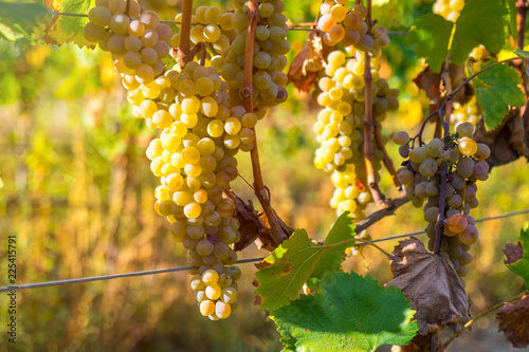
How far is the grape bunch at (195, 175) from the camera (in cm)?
55.2
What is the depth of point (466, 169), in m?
0.589
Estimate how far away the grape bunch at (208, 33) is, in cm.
61.2
